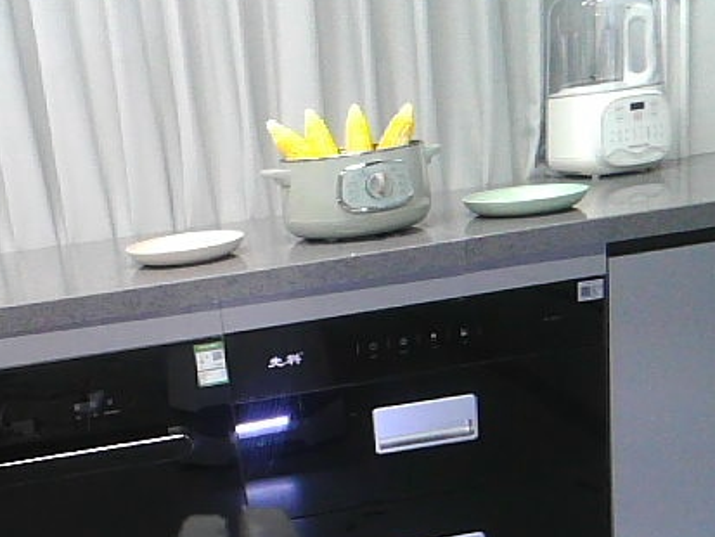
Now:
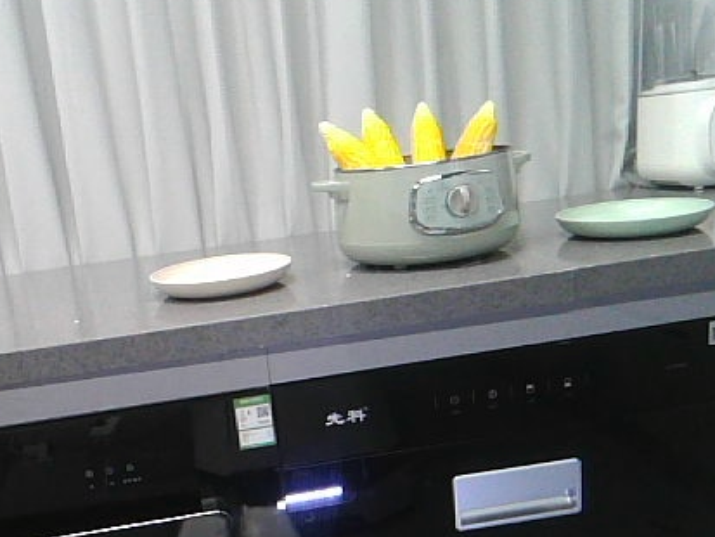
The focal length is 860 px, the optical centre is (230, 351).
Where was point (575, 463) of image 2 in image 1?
[472, 398]
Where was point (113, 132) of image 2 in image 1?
[95, 130]
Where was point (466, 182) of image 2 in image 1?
[382, 170]
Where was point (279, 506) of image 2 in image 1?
[235, 434]
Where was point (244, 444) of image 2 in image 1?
[203, 382]
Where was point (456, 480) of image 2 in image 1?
[375, 412]
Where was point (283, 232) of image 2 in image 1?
[243, 216]
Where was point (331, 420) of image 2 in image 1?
[273, 363]
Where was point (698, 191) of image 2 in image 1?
[594, 179]
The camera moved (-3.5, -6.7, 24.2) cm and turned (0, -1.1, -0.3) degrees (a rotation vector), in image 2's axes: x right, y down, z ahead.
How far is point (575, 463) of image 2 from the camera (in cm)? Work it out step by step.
Same point in image 1: (472, 398)
Lens distortion: small
With the camera's turn undone = (472, 398) rotated by (0, 1.1, 0.3) degrees = (490, 400)
Disparity in x = 490 - 575 = -85 px
Pixels from centre = 490 - 230 = 260 px
Depth = (focal length × move right - pixels from centre × move ahead) / disparity = (860 × (-3.5) - 260 × 24.2) / (-85) = (-3010 - 6292) / (-85) = -9302 / (-85) = 109.4 cm
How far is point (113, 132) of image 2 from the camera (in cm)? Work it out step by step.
Same point in image 1: (95, 130)
Lens distortion: small
With the camera's turn undone = (95, 130) rotated by (0, 1.1, 0.3) degrees = (113, 130)
Disparity in y = 130 - 132 = -2 px, too small to triangulate
Depth by eye ≈ 157.1 cm
